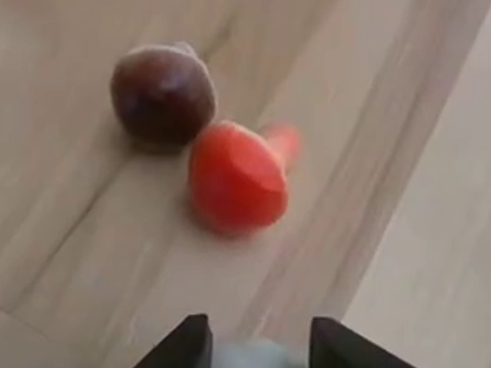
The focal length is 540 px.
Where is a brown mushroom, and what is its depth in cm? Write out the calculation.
Location: (163, 95)
Edge pixels: (112, 96), (215, 96)
Apparent size = 215 − 112 = 103 px
Actual size ≈ 2.6 cm
Depth = focal length × actual size ÷ apparent size = 540 × 2.6 ÷ 103 = 13.6 cm
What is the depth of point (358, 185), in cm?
15.2
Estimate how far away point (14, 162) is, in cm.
14.7
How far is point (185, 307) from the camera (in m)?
0.14
